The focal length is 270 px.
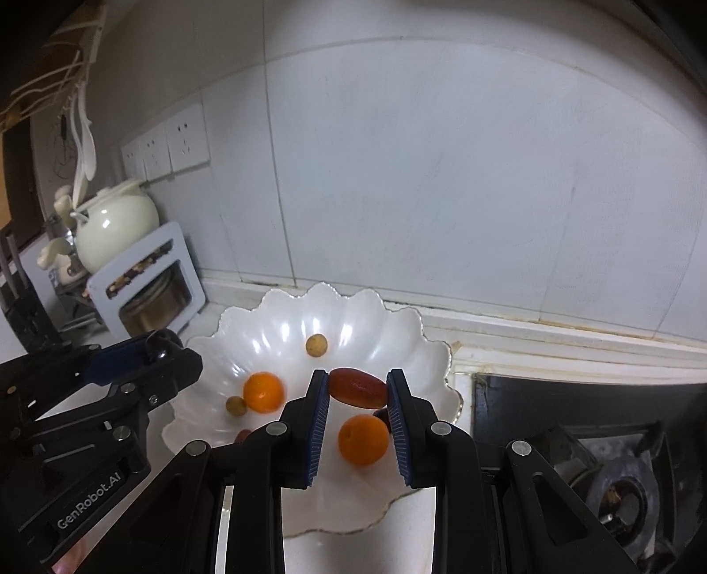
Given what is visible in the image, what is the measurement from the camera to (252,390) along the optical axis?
25.2cm

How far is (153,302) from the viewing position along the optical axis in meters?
0.331

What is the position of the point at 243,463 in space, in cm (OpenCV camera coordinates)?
(-3.2, 4.5, 6.1)

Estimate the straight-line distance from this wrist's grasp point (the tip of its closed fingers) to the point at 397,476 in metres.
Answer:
0.122

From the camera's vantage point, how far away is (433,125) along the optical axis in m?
0.213

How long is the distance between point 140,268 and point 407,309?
37.8 cm

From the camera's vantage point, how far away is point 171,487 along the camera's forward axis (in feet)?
0.157

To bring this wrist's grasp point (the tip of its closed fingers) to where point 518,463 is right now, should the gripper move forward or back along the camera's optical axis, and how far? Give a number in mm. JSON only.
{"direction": "back", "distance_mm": 73}

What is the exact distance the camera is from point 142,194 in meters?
0.298

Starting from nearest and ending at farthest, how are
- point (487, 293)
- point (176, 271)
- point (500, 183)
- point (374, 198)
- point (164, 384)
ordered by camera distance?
point (164, 384) → point (500, 183) → point (374, 198) → point (487, 293) → point (176, 271)

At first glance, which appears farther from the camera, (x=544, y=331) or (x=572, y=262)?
(x=544, y=331)

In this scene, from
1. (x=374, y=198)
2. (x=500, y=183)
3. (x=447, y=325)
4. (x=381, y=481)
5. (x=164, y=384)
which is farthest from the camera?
(x=447, y=325)

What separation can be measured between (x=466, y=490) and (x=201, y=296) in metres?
0.478

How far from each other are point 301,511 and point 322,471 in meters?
0.051

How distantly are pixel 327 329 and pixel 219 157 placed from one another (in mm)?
274

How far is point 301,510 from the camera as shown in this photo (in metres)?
0.172

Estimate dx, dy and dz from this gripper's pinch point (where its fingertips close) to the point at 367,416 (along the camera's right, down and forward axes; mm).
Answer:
(8, 63, 93)

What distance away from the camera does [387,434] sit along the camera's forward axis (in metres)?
0.212

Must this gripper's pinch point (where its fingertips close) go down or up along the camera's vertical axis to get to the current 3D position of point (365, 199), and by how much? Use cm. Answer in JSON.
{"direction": "up", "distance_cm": 14.9}

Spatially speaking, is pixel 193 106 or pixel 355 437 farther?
pixel 193 106

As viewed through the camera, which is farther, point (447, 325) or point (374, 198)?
point (447, 325)

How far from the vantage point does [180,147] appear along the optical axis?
287mm

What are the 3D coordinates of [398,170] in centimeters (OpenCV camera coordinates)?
(4.2, -13.5, 25.3)

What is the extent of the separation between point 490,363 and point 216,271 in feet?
1.471

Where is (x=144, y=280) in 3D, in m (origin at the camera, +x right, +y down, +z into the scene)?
(-0.301, -0.032, 0.297)

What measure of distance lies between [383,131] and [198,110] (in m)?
0.256

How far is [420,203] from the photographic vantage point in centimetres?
26.8
